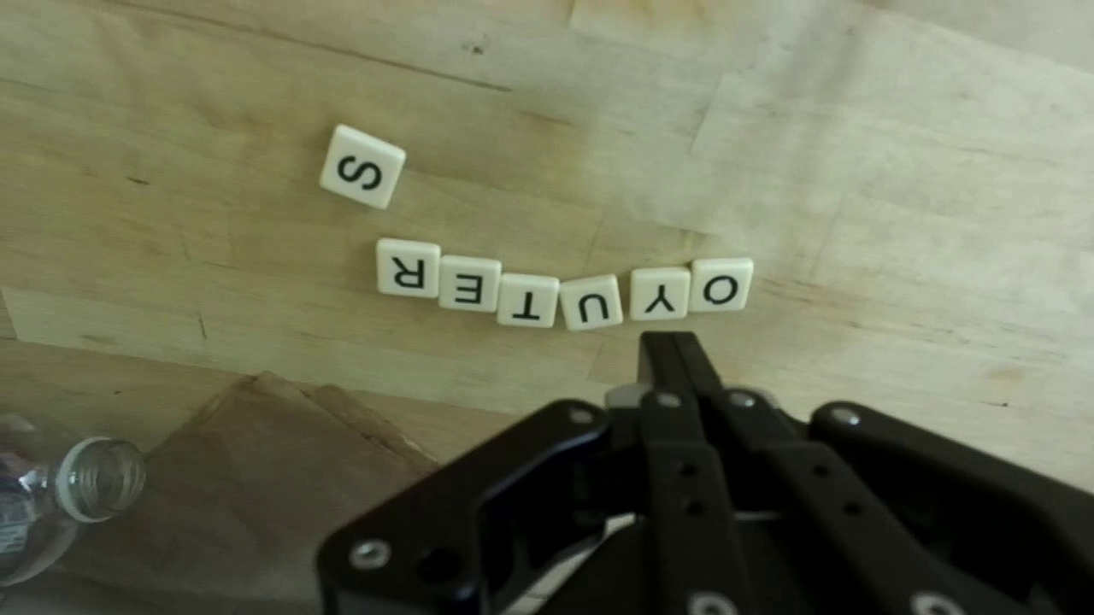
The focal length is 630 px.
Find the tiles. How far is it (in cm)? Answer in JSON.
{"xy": [468, 282], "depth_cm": 19.5}
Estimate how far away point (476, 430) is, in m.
0.246
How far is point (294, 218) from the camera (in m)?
0.183
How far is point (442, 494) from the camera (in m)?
0.097
